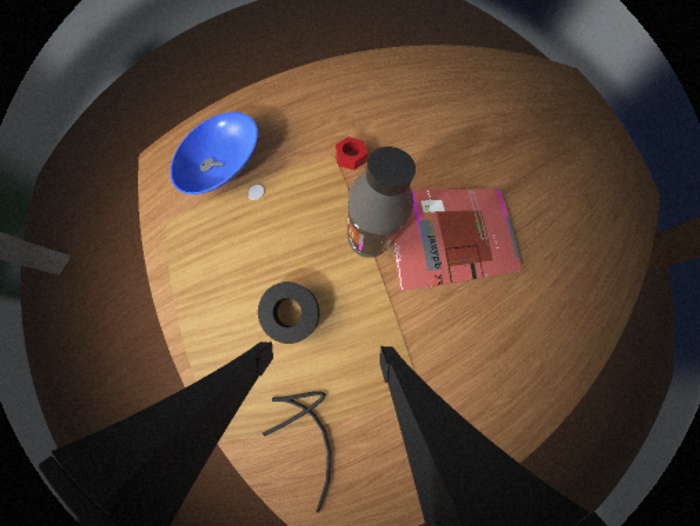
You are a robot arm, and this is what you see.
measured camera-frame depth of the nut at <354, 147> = 0.292 m
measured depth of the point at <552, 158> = 0.321 m
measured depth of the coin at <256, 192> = 0.283 m
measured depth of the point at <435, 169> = 0.299 m
